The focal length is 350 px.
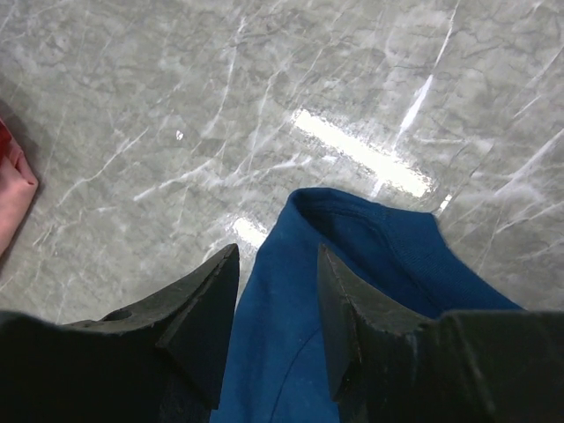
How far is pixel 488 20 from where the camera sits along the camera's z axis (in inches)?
6.63

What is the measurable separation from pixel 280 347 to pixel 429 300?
0.290 ft

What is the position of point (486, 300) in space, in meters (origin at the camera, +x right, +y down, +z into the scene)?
(0.093, 0.043, 0.162)

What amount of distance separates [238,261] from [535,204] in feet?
0.456

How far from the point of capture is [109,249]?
28.8cm

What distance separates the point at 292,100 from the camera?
21.6 cm

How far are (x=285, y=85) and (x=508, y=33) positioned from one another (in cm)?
12.0

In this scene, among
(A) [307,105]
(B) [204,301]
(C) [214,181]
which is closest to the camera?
(B) [204,301]

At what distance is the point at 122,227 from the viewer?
0.924 feet

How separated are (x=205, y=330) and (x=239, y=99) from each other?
176 millimetres

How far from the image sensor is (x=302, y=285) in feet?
0.643

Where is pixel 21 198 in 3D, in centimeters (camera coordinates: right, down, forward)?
(-25.4, -1.0, 32.6)

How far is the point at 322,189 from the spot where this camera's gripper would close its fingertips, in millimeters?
63

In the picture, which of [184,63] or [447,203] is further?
[184,63]

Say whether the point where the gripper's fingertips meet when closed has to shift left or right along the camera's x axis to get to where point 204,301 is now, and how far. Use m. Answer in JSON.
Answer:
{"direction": "left", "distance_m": 0.017}

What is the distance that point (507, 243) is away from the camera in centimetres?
16.4

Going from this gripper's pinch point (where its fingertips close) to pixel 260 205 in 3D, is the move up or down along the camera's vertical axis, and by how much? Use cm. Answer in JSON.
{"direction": "up", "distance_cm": 2.1}

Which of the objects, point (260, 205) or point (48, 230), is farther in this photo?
point (48, 230)

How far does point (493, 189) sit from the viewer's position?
0.167 metres

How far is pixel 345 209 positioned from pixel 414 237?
40 mm

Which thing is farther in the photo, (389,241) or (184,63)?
(184,63)

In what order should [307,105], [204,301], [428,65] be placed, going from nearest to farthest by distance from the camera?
[204,301] → [428,65] → [307,105]

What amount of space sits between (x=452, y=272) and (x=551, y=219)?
0.049 m

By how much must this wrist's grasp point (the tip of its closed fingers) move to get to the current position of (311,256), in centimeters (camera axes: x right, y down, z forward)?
(1.8, 0.7, 4.3)

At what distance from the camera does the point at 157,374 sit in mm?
61

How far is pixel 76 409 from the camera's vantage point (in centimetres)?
4.4

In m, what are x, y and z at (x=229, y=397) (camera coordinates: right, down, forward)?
(-0.038, 0.121, 0.222)
